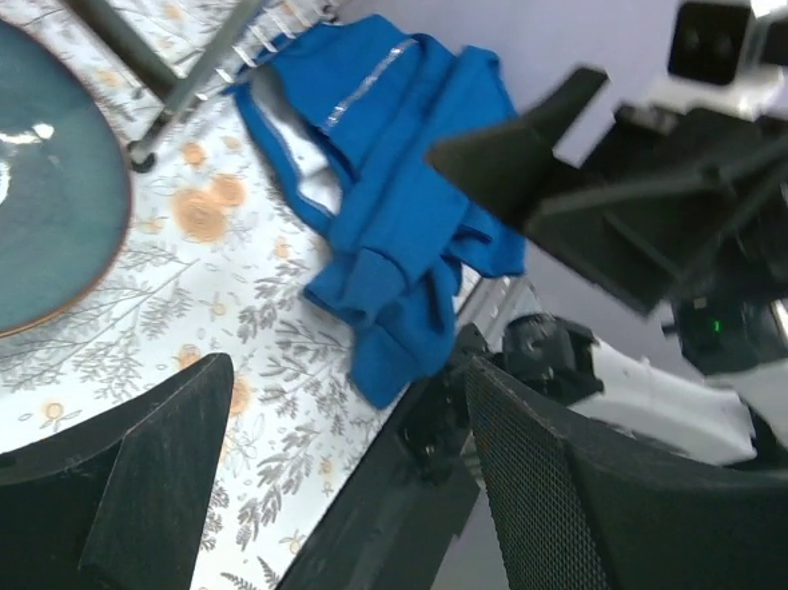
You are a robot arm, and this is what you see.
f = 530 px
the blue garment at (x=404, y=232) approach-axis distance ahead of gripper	26cm
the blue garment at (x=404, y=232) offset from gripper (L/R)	5cm right
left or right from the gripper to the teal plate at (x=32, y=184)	left
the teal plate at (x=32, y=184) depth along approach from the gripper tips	17cm
